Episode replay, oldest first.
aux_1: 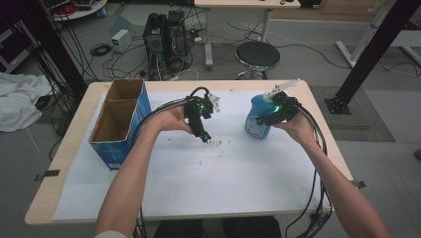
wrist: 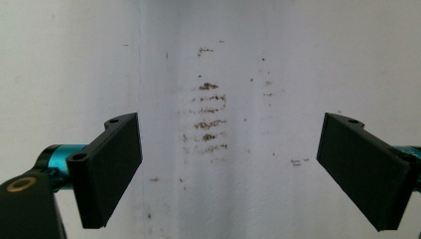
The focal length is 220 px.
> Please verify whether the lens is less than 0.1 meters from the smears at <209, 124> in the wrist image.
no
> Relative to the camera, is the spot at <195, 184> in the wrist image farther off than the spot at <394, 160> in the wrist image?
yes
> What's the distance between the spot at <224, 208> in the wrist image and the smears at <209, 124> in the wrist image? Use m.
approximately 0.075 meters
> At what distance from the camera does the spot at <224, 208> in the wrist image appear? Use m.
approximately 0.190 meters
